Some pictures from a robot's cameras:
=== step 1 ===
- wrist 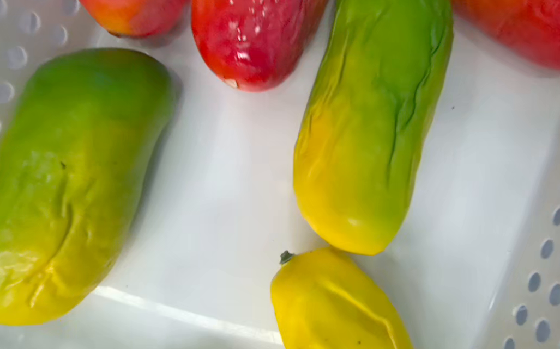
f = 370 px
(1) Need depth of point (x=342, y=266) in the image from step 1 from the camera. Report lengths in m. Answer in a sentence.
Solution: The camera is separated from point (x=342, y=266) in the image from step 1 by 0.158 metres.
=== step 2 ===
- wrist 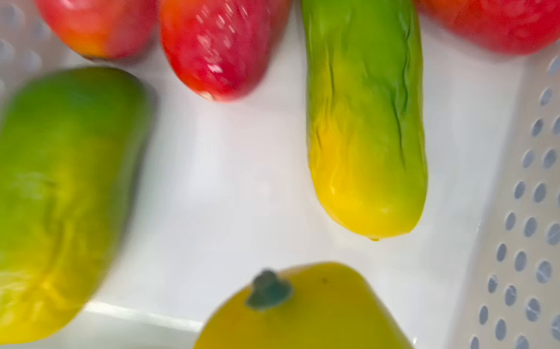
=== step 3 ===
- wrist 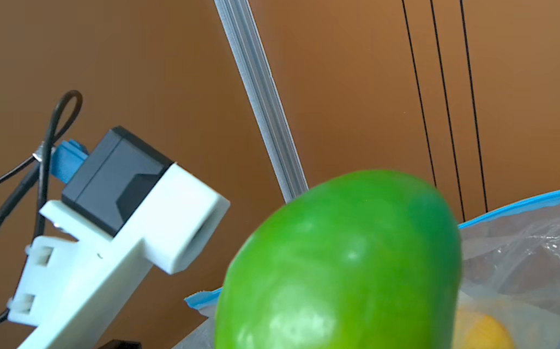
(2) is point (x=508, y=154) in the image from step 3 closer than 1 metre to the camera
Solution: yes
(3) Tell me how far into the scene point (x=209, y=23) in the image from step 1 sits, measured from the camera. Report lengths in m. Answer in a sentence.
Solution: Point (x=209, y=23) in the image from step 1 appears at a camera distance of 0.144 metres.
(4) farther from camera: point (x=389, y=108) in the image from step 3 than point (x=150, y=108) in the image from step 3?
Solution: no
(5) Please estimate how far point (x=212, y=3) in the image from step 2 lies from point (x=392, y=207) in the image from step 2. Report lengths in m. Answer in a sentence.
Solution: The Euclidean distance from point (x=212, y=3) in the image from step 2 to point (x=392, y=207) in the image from step 2 measures 0.106 metres.
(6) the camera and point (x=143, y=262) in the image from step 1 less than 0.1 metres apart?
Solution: no
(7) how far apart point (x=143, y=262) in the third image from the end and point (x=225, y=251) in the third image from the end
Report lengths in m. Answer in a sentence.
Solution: The distance of point (x=143, y=262) in the third image from the end from point (x=225, y=251) in the third image from the end is about 0.043 metres.
